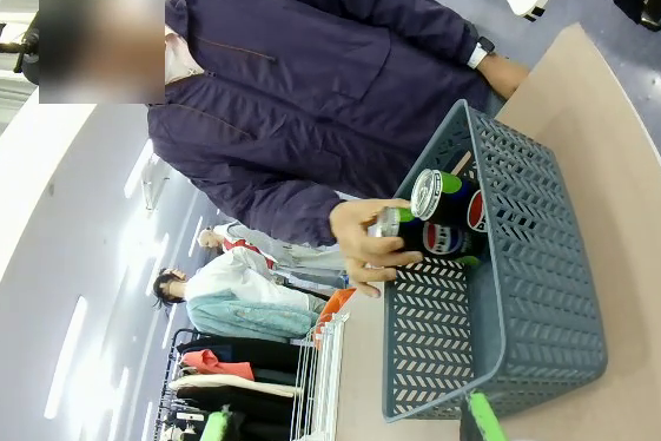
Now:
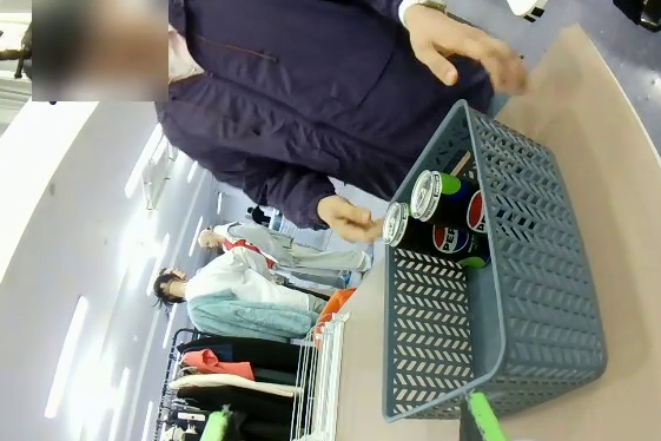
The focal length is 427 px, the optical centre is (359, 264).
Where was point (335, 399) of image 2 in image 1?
[334, 399]
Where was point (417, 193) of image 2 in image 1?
[417, 192]
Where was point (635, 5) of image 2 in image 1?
[636, 4]
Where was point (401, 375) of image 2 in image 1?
[401, 375]
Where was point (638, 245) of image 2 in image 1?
[638, 245]
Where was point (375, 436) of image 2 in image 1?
[375, 437]
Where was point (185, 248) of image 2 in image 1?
[185, 248]
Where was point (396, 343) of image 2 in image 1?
[396, 343]
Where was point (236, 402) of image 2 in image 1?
[235, 402]
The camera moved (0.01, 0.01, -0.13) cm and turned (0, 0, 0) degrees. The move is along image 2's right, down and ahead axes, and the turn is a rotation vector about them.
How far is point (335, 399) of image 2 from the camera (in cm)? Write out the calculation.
Same point in image 1: (334, 399)
Lens distortion: small
Corrected for the turn = (334, 399) rotated by (0, 0, 0) degrees = (334, 399)
Parallax in x = 334 - 335 = -1 px, too small to triangulate
Estimated depth ~ 111.6 cm
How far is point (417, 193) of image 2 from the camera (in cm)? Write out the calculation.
Same point in image 1: (417, 192)
Lens distortion: small
Corrected for the turn = (417, 192) rotated by (0, 0, 0) degrees = (417, 192)
Parallax in y = 192 - 193 = -1 px, too small to triangulate
Estimated depth ~ 53.4 cm
